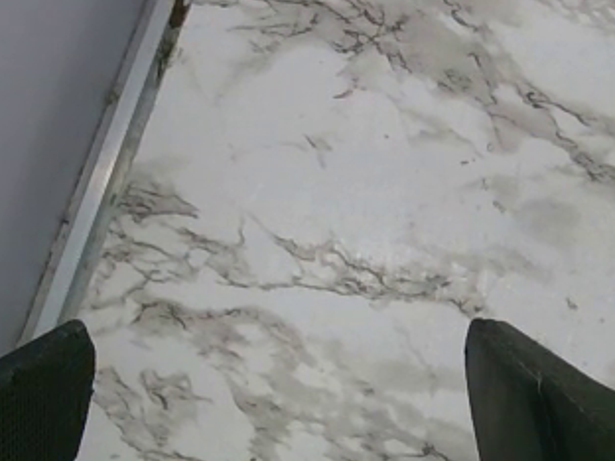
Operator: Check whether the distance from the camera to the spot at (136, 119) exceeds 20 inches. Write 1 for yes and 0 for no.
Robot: 0
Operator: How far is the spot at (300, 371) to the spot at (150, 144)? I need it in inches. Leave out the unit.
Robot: 5.2
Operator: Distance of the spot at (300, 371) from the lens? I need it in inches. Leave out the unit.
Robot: 13.9
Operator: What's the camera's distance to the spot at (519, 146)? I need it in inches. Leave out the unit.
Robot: 14.0
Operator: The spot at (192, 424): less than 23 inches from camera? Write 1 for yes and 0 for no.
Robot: 1
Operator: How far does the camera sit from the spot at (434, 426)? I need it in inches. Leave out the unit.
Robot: 13.4
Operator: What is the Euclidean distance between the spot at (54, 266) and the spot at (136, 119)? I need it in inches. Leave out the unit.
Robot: 3.4
